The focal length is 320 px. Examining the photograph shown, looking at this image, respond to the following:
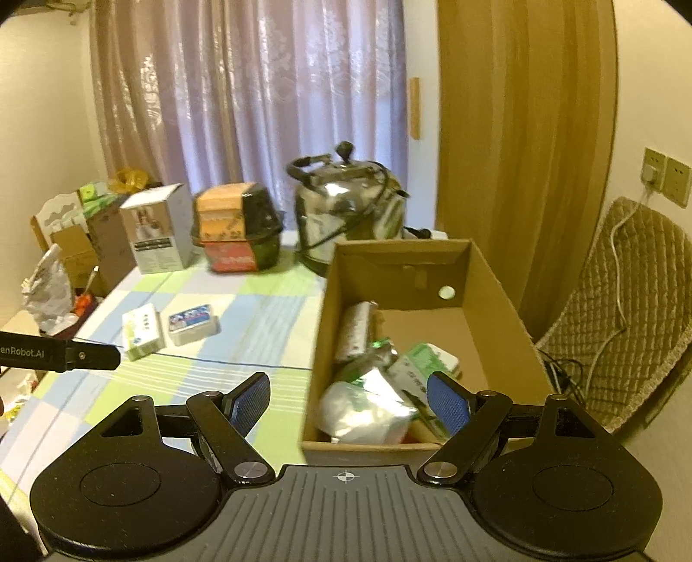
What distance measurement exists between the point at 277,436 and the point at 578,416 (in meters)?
0.353

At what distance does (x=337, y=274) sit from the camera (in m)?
0.480

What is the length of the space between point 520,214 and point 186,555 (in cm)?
88.5

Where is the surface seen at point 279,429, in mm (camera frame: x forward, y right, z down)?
(370, -80, 158)

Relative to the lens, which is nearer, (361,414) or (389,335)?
(361,414)

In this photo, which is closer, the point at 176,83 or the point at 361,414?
the point at 361,414

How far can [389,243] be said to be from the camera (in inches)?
18.50

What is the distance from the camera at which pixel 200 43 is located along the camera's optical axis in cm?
109.2

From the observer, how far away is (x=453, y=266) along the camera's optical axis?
1.595 feet

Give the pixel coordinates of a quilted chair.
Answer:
(627, 315)

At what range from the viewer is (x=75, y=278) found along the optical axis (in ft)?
3.484

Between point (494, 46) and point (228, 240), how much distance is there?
0.724 metres

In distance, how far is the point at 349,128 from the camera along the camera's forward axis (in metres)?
1.399

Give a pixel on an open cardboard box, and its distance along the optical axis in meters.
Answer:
(498, 302), 0.367 meters

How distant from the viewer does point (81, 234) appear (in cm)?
98.4

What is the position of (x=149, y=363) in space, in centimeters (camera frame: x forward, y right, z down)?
(46.2, -32.6, 10.7)

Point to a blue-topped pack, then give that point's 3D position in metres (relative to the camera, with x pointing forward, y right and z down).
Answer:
(193,319), at (0.505, -0.255, 0.034)

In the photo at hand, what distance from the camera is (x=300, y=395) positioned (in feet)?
1.356

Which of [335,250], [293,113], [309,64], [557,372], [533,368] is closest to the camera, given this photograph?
[533,368]

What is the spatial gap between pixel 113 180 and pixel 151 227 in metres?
1.102
